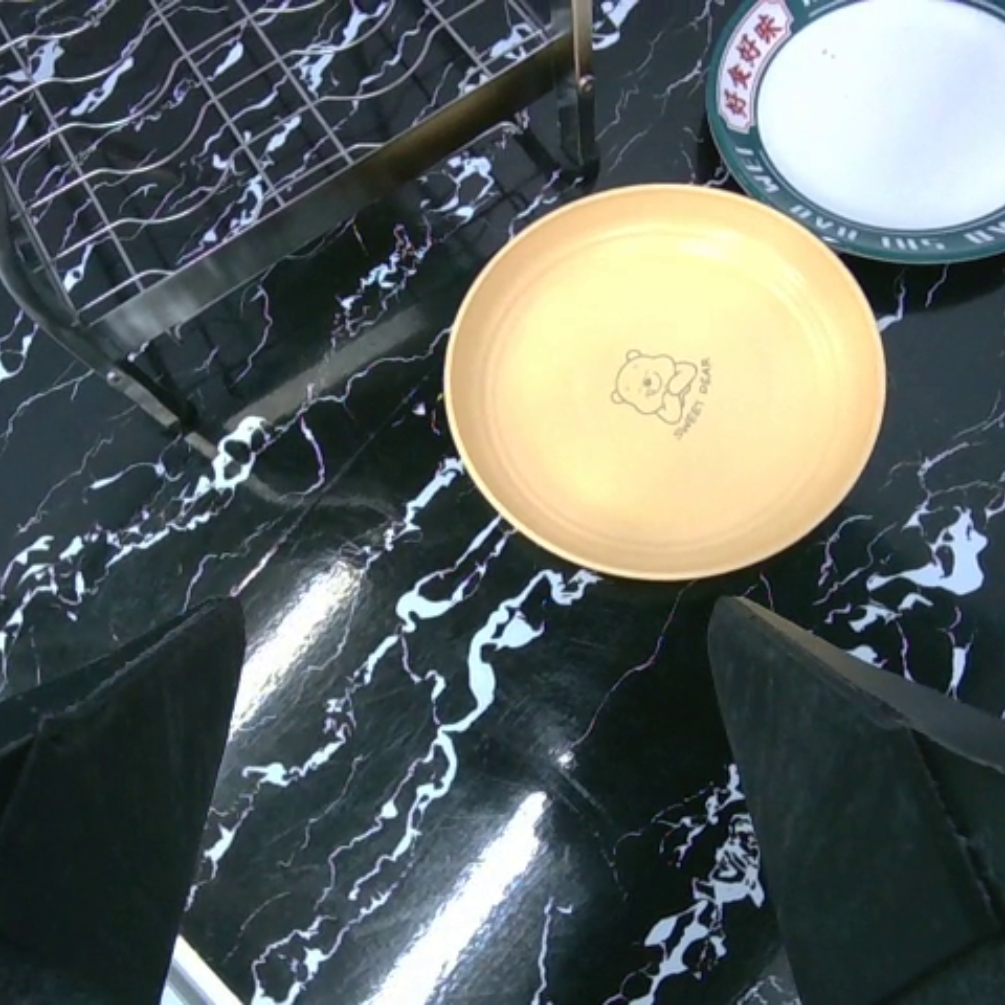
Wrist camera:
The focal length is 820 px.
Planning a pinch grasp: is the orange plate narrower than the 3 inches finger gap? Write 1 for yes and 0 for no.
0
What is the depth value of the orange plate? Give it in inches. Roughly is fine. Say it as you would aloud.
Sixteen inches
